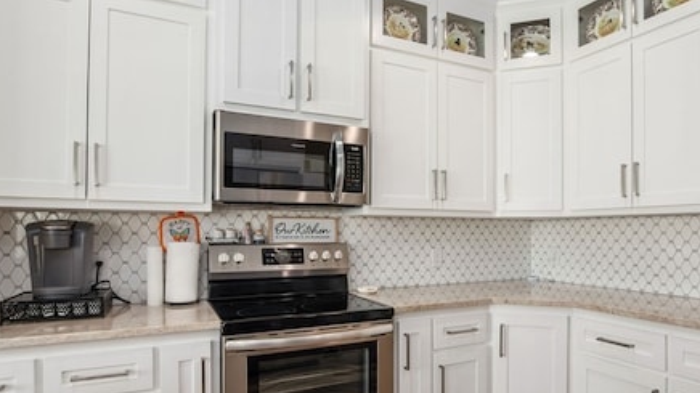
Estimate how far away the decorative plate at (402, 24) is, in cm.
265.4
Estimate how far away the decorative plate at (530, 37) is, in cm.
292.6
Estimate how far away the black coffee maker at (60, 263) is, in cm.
192.2
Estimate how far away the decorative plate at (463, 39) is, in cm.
285.0
